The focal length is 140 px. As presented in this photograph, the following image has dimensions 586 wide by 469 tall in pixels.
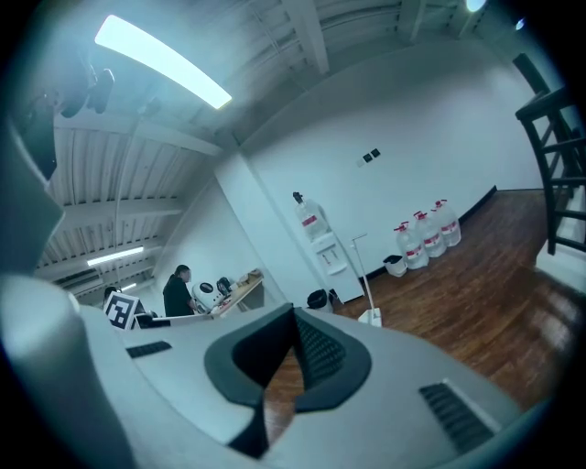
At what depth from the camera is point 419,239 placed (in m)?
1.179

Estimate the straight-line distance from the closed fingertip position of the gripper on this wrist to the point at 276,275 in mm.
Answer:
1809

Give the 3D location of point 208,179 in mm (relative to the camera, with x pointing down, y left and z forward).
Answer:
(-905, 1479, 2152)

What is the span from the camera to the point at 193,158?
1915 mm

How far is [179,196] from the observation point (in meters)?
2.483

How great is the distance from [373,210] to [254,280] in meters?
1.935

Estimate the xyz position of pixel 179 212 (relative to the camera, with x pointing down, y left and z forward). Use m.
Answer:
(-0.407, 2.411, 2.487)

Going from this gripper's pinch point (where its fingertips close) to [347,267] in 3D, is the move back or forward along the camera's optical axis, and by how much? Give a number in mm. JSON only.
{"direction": "forward", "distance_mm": 1339}

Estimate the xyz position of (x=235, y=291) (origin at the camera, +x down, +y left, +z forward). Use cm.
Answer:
(97.4, 89.1, 200.9)

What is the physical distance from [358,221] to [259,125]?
192.4 cm

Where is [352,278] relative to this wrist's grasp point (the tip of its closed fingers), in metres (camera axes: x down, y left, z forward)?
(0.483, -0.695, 1.339)

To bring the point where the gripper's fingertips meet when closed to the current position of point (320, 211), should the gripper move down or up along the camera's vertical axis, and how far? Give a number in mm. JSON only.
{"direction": "up", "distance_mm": 307}

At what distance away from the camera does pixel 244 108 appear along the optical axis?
162.4 cm

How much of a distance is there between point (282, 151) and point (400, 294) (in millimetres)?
2221

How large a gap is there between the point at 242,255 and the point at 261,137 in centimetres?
191.2

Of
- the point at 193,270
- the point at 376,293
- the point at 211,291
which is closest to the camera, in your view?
the point at 376,293

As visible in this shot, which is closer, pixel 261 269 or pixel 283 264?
pixel 283 264

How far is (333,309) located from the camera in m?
1.538

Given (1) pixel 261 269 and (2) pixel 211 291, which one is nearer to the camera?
(2) pixel 211 291

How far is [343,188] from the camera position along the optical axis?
1.600 m

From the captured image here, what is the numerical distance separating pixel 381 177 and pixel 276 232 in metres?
1.457

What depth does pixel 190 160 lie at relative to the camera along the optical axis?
1927 millimetres

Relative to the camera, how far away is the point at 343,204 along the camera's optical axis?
1.630m

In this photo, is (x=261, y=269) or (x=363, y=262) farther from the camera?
(x=261, y=269)

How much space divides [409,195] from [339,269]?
1246 mm

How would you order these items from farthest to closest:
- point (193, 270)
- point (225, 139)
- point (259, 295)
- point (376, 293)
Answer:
point (193, 270) → point (259, 295) → point (225, 139) → point (376, 293)

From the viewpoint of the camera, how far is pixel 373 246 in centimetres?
158.0
